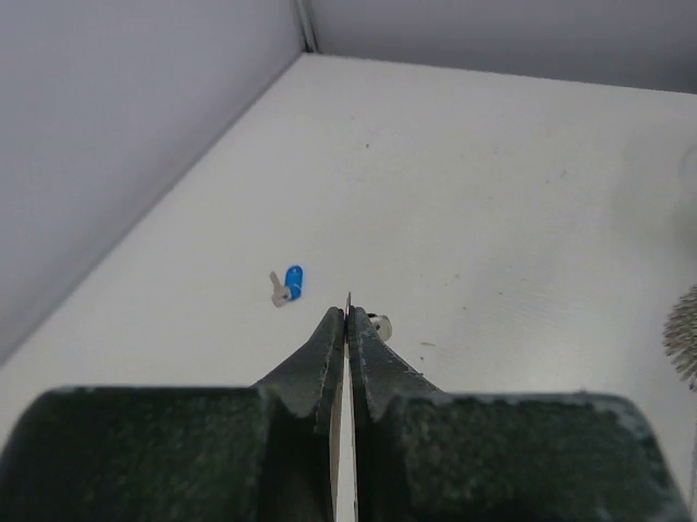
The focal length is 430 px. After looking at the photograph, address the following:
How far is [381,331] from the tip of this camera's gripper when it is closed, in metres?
0.309

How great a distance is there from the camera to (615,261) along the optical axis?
45.5 centimetres

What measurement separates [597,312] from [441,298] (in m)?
0.155

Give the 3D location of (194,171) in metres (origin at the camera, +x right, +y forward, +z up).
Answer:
(-0.250, 0.689, 0.152)

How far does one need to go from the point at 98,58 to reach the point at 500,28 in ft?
1.969

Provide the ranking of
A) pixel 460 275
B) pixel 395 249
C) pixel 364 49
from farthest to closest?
pixel 364 49, pixel 395 249, pixel 460 275

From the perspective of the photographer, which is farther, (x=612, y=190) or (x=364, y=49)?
(x=364, y=49)

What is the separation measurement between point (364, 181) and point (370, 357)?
1.706 feet

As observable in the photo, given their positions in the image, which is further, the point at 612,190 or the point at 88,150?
the point at 88,150

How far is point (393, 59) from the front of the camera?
82.8 cm

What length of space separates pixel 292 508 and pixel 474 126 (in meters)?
0.650

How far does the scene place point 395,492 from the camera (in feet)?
0.119

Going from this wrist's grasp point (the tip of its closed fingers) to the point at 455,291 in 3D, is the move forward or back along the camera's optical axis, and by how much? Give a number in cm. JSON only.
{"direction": "forward", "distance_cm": 31.9}

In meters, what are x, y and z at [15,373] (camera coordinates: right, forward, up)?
(-0.406, 0.514, -0.132)

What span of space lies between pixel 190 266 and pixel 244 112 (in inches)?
13.40

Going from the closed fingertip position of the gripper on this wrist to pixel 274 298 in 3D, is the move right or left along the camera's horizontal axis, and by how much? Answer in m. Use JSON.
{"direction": "left", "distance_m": 0.088}

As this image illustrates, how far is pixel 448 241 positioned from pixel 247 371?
27.3cm

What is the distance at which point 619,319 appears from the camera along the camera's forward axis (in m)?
0.417

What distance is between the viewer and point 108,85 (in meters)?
0.565

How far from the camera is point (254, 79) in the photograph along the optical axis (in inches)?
31.07

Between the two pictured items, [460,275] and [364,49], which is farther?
[364,49]

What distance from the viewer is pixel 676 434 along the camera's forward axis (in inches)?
13.84

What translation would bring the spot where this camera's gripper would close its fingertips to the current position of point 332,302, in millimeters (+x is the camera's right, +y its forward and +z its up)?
(-19, 341, -25)

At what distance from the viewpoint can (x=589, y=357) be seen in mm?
401

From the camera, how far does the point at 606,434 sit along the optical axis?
0.032m

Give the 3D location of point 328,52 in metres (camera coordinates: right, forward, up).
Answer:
(-0.044, 0.895, 0.448)

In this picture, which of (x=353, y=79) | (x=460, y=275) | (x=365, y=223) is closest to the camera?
(x=460, y=275)
